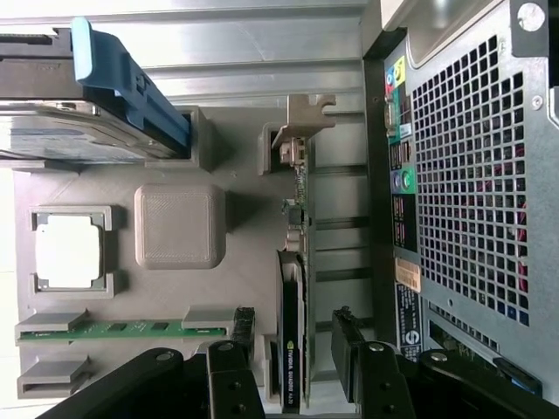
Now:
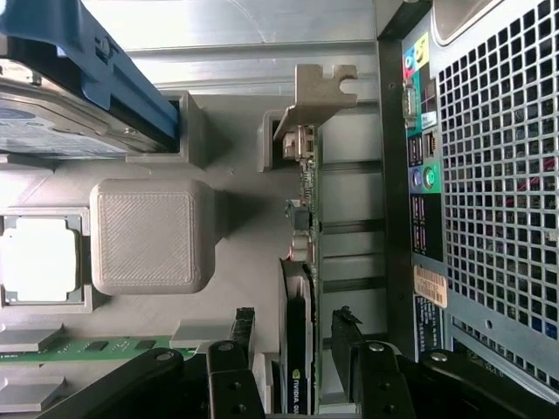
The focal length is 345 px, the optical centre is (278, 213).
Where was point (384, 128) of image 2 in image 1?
[369, 137]
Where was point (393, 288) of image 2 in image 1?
[377, 277]
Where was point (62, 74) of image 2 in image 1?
[114, 107]
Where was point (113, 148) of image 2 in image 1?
[134, 155]
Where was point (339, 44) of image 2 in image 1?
[330, 62]
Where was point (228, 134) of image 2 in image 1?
[232, 142]
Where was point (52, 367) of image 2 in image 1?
[79, 345]
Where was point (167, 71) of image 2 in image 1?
[178, 85]
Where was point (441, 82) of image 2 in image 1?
[414, 99]
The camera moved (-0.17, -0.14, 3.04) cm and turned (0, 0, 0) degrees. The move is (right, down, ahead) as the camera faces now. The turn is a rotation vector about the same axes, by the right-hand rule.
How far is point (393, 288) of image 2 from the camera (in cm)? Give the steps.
Match in image 1: (377, 277)
Lens distortion: small
Corrected for the turn = (377, 277) rotated by (0, 0, 0) degrees = (377, 277)
Shift in x = 377 - 393 = -16 px
Pixels from centre = 377 - 278 = 99 px
Depth = (focal length * move right - pixels from centre * move ahead) / shift = (345 * (-0.17) - 99 * 3.04) / (-16) = (-58.65 - 300.96) / (-16) = -359.61 / (-16) = 22.5 cm
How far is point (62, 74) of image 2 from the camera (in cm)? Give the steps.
Match in image 1: (114, 107)
Lens distortion: small
Corrected for the turn = (114, 107) rotated by (0, 0, 0) degrees = (114, 107)
Shift in x = 114 - 62 = 52 px
Pixels from centre = 114 - 278 = -164 px
Depth = (focal length * move right - pixels from centre * move ahead) / shift = (345 * (-0.17) - (-164) * 3.04) / 52 = (-58.65 - (-498.56)) / 52 = 439.91 / 52 = 8.5 cm
